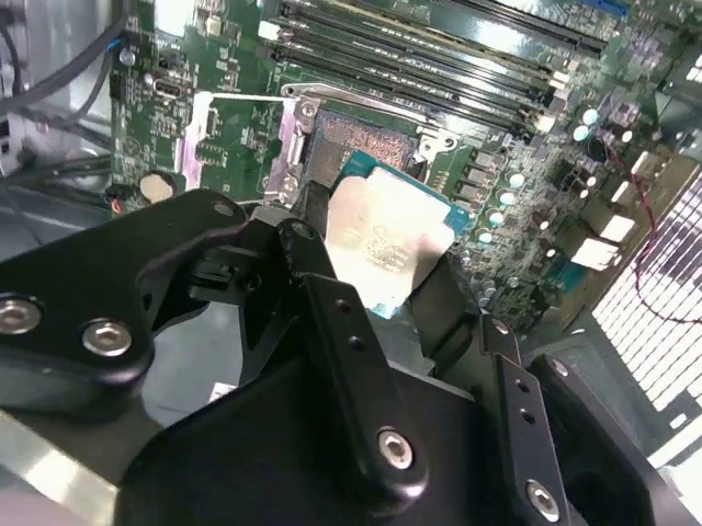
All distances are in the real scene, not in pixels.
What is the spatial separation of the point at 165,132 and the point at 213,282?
0.617 ft

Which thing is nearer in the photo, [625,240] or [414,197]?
[414,197]

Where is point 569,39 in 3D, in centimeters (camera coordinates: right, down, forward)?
(11.0, -11.1, 21.5)

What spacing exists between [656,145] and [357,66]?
0.564 feet

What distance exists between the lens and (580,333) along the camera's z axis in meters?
0.267

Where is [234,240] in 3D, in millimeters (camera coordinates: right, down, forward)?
(-27, -5, 102)

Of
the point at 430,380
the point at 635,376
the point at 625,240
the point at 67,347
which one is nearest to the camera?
the point at 67,347

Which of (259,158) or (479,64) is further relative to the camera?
(259,158)

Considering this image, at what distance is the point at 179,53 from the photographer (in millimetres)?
230

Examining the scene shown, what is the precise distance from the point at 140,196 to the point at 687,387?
314 mm

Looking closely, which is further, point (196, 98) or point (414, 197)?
point (196, 98)

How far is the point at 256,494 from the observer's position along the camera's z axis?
2.19 inches

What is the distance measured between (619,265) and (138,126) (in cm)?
29.4

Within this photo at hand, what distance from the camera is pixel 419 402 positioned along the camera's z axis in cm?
8.3

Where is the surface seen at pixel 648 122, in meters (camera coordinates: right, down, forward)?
(0.167, -0.078, 0.240)

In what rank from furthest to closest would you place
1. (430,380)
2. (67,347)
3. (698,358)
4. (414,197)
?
(698,358) > (414,197) > (430,380) > (67,347)

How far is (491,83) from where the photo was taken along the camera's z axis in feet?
0.760

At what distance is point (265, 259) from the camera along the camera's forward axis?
10.5cm

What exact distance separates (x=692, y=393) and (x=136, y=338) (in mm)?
229

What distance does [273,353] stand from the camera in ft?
0.307

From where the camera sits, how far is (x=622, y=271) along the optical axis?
0.828 feet

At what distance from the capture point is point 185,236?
89 mm

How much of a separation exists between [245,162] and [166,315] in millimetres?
183
